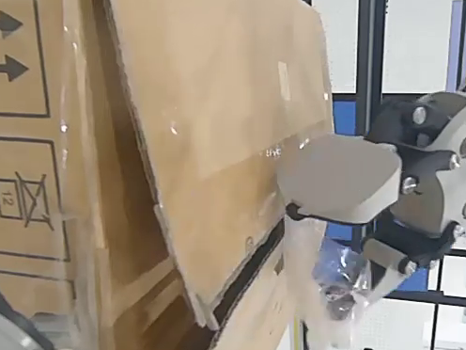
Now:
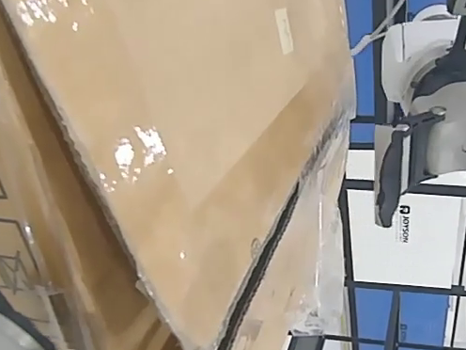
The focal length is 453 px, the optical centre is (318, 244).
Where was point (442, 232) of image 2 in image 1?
out of view
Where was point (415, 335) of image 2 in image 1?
out of view
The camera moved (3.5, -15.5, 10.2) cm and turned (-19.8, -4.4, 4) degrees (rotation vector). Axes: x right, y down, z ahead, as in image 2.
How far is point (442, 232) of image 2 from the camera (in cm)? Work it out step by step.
In image 1: out of view, so can't triangulate
Depth by eye ≈ 368.7 cm
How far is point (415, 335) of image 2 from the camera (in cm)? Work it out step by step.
In image 1: out of view, so can't triangulate
Depth by eye ≈ 361.7 cm
